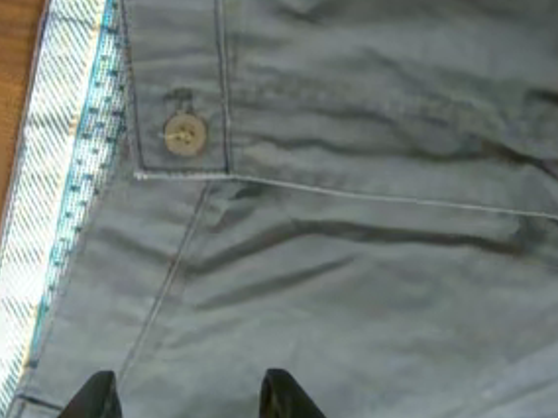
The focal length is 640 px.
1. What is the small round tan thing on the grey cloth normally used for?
It is normally used to fasten parts of a garment together.
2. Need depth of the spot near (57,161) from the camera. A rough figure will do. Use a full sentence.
In this image, the depth of the spot near (57,161) is roughly 23 cm.
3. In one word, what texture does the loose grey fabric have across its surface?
Wrinkled
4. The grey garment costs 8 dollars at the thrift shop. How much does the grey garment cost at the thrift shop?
8 dollars
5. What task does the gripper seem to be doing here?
Handling a grey garment
